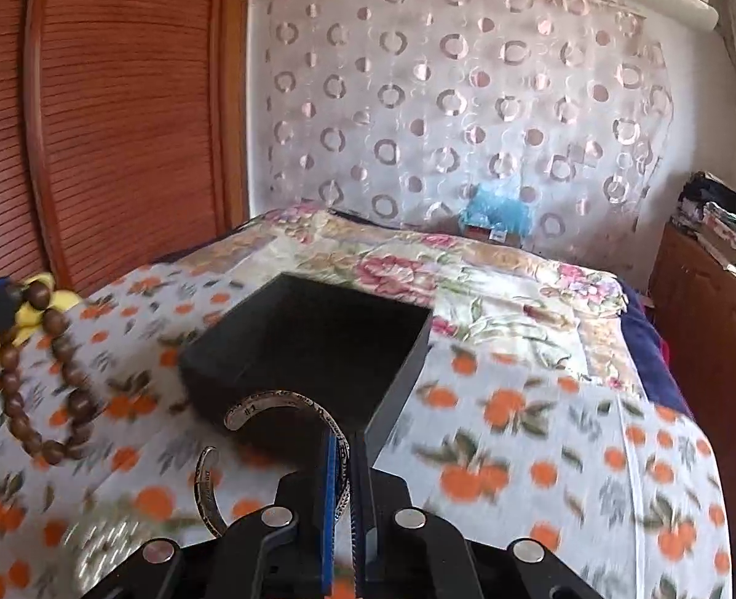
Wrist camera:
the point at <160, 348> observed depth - 30 cm
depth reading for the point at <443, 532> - 7 cm
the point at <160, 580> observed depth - 5 cm
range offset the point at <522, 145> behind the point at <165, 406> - 151 cm
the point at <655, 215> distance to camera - 158 cm
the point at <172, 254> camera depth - 107 cm
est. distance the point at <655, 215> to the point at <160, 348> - 222 cm
